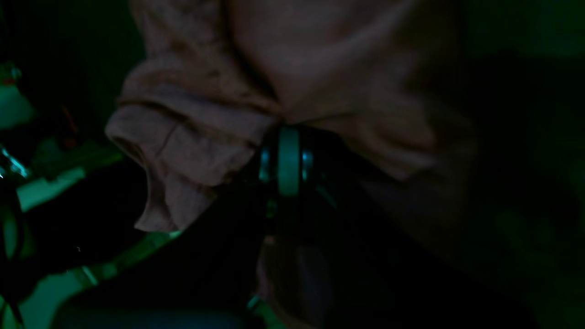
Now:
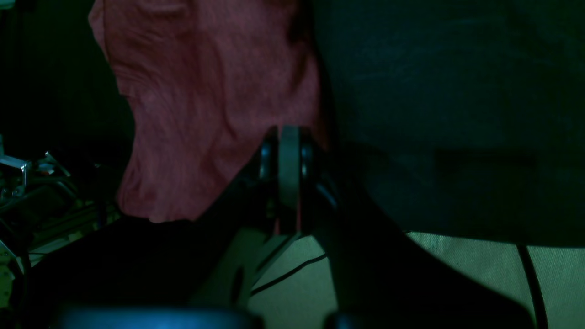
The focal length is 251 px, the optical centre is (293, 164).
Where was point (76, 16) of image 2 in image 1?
out of view
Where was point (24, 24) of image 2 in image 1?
out of view
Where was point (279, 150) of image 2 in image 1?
on the gripper
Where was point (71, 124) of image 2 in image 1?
[81, 68]
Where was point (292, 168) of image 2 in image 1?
moved
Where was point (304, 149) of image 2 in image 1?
on the gripper
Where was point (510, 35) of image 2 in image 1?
out of view
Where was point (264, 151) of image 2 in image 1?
on the gripper
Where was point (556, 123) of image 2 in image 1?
out of view
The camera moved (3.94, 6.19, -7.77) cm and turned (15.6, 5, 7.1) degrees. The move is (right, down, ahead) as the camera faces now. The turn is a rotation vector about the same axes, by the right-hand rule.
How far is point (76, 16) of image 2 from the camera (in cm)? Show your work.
Same point in image 1: out of view, so can't triangulate
Depth ≈ 29.6 cm
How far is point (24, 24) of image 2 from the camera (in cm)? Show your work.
Same point in image 1: out of view, so can't triangulate
Depth ≈ 37.1 cm
